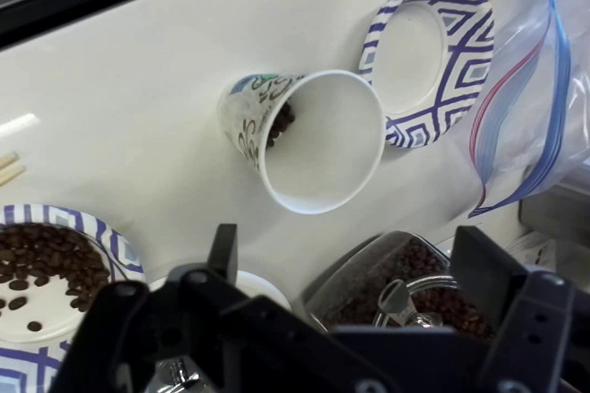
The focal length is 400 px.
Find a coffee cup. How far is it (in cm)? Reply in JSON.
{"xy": [324, 148], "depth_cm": 29.5}
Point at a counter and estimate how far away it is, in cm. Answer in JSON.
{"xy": [107, 120], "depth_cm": 28.7}
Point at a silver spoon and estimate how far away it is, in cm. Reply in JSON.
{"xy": [398, 301], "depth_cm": 32.9}
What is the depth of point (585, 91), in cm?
38.2
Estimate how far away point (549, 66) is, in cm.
36.8
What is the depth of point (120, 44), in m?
0.273
